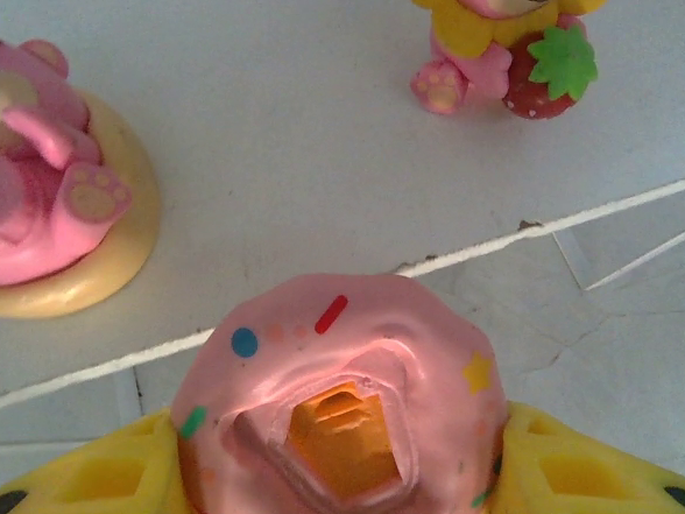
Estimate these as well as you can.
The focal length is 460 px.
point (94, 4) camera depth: 15 centimeters.
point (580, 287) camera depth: 28 centimeters.
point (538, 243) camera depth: 29 centimeters.
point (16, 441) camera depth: 25 centimeters.
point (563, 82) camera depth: 11 centimeters.
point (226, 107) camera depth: 13 centimeters.
